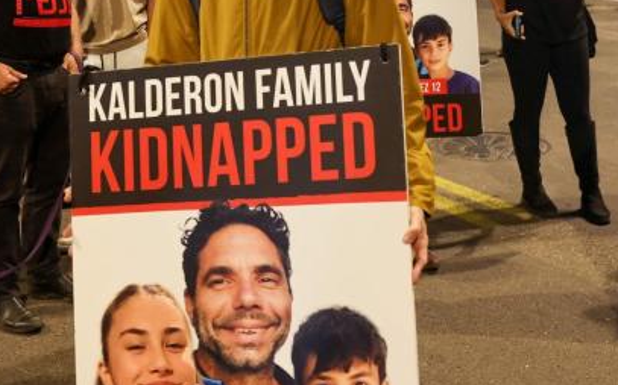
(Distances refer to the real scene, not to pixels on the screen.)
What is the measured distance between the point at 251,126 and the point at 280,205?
0.19m

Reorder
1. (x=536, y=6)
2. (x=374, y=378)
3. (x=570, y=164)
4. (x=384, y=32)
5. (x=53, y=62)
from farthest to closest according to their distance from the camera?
(x=570, y=164) → (x=536, y=6) → (x=53, y=62) → (x=384, y=32) → (x=374, y=378)

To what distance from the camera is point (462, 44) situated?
23.4ft

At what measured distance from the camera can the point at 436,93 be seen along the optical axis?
23.7 ft

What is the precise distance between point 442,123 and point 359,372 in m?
4.53

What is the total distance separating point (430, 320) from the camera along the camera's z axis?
589 cm

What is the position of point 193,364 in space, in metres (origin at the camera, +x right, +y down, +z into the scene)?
(-0.26, 0.39, 2.87)

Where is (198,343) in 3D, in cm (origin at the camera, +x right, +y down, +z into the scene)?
(-25, 34, 287)

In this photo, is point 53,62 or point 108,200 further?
point 53,62

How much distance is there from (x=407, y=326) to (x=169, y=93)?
2.50 ft

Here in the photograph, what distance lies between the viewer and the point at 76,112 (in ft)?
9.89

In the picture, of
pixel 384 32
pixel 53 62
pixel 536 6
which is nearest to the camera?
pixel 384 32

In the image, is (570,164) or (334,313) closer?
(334,313)

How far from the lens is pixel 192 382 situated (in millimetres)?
2873

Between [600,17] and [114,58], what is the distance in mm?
9998

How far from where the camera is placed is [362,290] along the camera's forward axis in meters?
2.82

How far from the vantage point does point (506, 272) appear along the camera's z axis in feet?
21.4

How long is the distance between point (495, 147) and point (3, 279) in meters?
4.26

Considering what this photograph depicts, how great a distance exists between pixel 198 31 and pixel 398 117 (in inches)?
37.2

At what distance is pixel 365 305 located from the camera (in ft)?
9.24

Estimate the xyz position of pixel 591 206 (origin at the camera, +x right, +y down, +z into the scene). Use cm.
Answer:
(160, 8, 729)

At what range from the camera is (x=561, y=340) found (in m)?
5.59

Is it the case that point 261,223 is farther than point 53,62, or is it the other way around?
point 53,62
